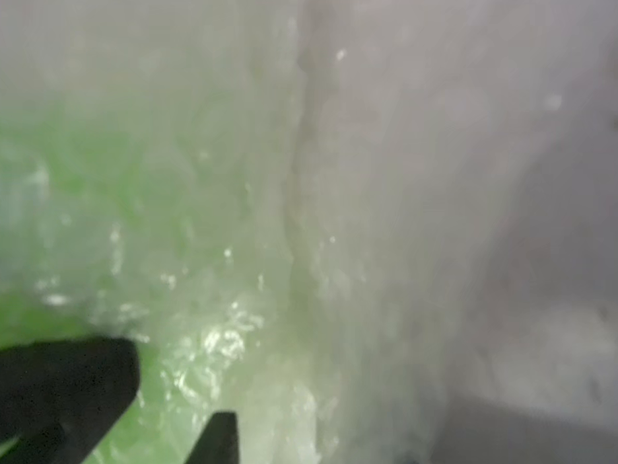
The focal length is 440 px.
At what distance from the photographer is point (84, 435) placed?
0.095m

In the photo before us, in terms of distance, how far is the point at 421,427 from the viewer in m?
0.080

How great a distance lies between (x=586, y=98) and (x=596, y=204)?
0.034 feet

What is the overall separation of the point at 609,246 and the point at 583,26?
2.1 cm

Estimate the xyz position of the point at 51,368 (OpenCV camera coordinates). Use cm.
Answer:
(-4.7, 2.3, 8.2)

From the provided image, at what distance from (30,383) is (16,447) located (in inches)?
0.74

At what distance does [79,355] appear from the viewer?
87mm

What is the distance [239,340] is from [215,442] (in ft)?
0.071

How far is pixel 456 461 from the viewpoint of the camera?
0.079 m

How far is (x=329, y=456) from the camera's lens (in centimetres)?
9.5

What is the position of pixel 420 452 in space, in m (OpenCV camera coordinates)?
(0.019, 0.035, 0.082)

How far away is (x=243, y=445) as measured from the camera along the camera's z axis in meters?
0.110

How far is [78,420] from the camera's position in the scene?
0.091 meters

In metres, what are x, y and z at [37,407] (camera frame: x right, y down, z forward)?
(-0.049, 0.029, 0.081)

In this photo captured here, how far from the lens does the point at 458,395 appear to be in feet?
0.242

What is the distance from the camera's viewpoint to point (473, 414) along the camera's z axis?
73 millimetres
